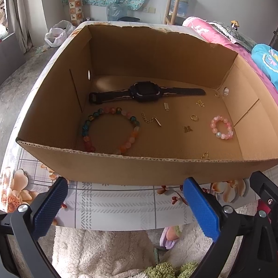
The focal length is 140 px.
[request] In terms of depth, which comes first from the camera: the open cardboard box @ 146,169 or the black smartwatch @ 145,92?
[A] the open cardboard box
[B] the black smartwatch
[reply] [A] the open cardboard box
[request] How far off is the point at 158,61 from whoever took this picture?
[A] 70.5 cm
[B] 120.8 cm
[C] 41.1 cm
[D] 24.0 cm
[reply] [D] 24.0 cm
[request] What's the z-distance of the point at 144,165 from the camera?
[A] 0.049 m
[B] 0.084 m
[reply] [B] 0.084 m
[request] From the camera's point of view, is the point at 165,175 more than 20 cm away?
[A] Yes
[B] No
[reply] [B] No
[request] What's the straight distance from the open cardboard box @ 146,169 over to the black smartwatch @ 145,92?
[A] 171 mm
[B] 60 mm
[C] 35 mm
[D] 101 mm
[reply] [A] 171 mm
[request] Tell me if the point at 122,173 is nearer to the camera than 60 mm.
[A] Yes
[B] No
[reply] [B] No
